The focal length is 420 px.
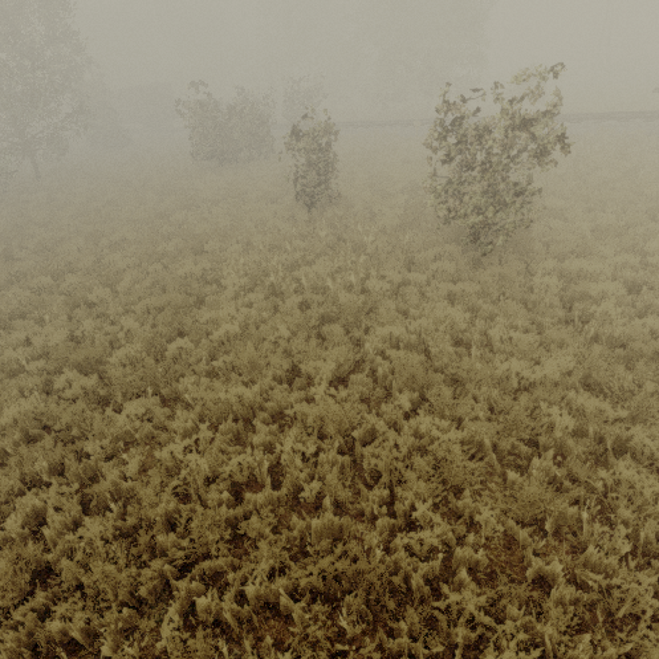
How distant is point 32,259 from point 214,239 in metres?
6.93

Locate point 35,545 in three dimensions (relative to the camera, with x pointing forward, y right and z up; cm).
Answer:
(474, -347, -254)

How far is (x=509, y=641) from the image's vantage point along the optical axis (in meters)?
3.80

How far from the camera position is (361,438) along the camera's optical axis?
20.3 ft

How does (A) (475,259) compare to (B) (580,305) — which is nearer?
(B) (580,305)

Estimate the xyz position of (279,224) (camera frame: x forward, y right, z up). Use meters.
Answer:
(14.44, -1.77, 3.57)

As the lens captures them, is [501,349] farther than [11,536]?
Yes

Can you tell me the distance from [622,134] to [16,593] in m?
26.4

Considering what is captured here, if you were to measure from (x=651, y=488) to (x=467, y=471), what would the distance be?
1785 millimetres

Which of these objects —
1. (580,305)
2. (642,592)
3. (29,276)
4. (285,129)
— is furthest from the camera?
(285,129)

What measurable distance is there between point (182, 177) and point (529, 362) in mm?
22345

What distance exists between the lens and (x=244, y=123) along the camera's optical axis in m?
24.9

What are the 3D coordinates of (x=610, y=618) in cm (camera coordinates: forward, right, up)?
(419, 264, -274)

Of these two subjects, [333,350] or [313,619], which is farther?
[333,350]

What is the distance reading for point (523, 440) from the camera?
241 inches

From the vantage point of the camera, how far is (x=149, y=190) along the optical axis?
20.8 meters

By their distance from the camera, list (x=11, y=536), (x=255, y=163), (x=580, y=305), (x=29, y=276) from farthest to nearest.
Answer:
(x=255, y=163) → (x=29, y=276) → (x=580, y=305) → (x=11, y=536)

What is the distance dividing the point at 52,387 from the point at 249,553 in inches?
238

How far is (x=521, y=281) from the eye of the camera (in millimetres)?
9610

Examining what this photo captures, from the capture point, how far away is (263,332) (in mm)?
8619

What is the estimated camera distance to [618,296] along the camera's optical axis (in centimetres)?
870

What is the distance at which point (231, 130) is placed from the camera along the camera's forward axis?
25.1 m
